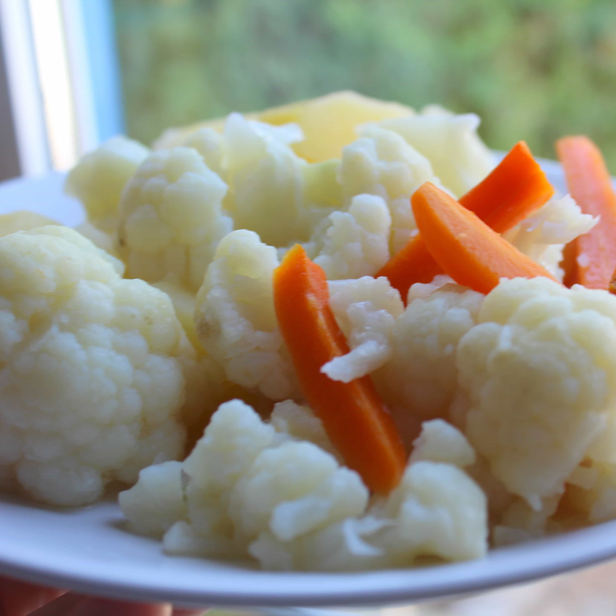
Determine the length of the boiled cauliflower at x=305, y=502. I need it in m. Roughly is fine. 0.08
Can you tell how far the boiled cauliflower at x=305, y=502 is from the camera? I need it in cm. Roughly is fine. 26
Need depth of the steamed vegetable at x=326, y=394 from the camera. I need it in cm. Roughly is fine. 28
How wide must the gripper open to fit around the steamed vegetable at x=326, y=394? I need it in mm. 16
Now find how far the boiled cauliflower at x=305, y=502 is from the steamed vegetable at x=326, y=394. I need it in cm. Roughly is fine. 3
